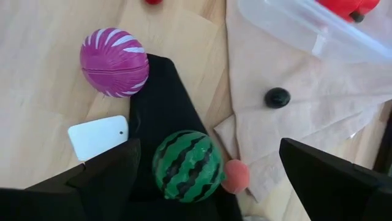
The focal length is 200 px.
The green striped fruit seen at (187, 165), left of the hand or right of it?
left
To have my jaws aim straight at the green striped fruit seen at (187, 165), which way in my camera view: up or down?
down
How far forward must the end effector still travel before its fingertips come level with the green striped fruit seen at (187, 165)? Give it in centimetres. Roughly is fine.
3
